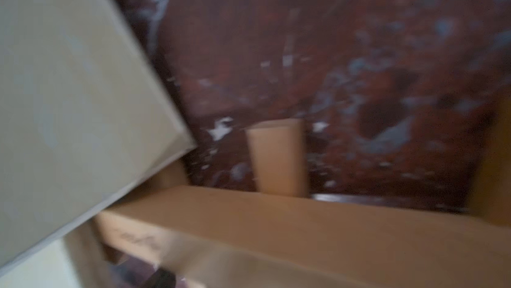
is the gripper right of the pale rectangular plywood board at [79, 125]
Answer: yes
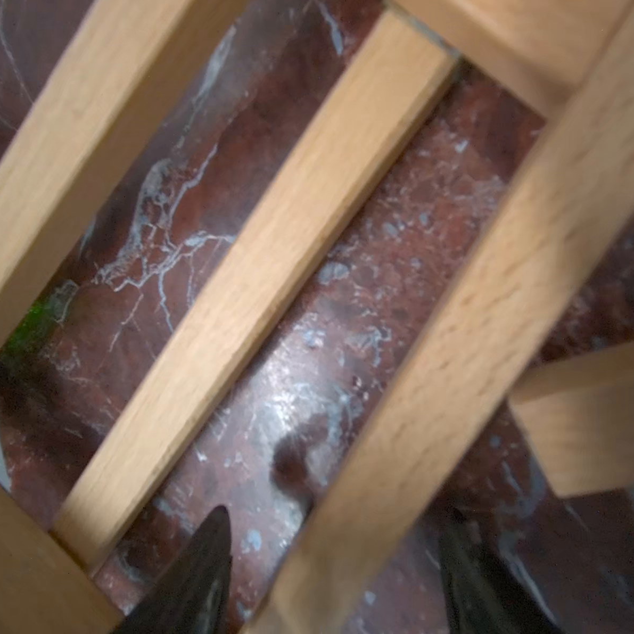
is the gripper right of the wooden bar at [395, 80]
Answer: no
